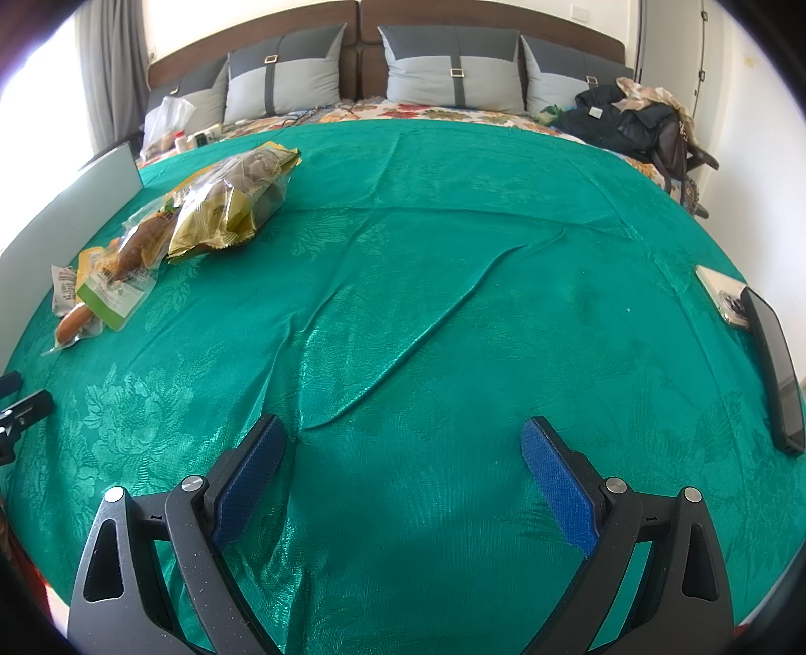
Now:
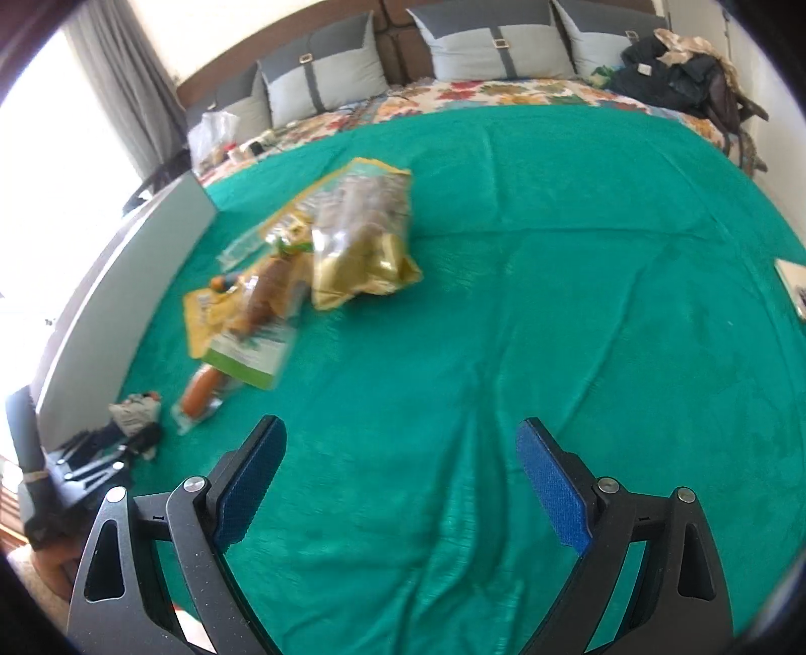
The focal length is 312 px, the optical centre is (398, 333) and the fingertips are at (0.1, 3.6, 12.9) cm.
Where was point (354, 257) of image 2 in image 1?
[206, 211]
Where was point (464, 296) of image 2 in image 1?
[308, 259]
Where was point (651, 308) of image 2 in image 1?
[519, 283]
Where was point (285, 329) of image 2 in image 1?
[147, 279]
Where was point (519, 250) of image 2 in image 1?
[378, 223]
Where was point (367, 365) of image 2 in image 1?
[199, 314]
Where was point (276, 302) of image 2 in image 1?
[146, 252]
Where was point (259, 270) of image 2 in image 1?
[142, 222]
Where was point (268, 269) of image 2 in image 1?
[150, 221]
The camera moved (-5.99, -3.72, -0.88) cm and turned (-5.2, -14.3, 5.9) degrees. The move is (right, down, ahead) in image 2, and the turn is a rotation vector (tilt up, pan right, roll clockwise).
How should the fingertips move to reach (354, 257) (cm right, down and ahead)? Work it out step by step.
Match in image 1: (206, 211)
Lens distortion: too large to triangulate
Estimated depth ≈ 18.4 cm
Right of the camera ≈ -2.7 cm
Down from the camera ≈ -4.6 cm
Offset = (right, down, depth) − fingertips = (-2.7, -4.6, 18.4) − (0.1, 3.6, 12.9) = (-2.8, -8.2, 5.5) cm
Between the fingers? no
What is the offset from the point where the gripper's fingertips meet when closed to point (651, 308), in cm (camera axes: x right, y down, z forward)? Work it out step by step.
Match in image 1: (519, 283)
Lens distortion: noticeable, but triangulation still works here
Corrected for the turn = (519, 283) rotated by (5.2, 14.3, -5.9) degrees = (616, 225)
Shift in y = 225 − 308 = -83 px
Pixels from centre = 225 − 333 = -108 px
Depth = (focal length × move down − pixels from centre × move ahead) / shift = (312 × (-3.72) − (-108) × (-0.88)) / (-83) = (-1160.64 − 95.04) / (-83) = -1255.68 / (-83) = 15.1 cm
Right of the camera ≈ 16.3 cm
Down from the camera ≈ -1.6 cm
Offset = (right, down, depth) − fingertips = (16.3, -1.6, 15.1) − (0.1, 3.6, 12.9) = (16.2, -5.2, 2.2) cm
Between the fingers? no
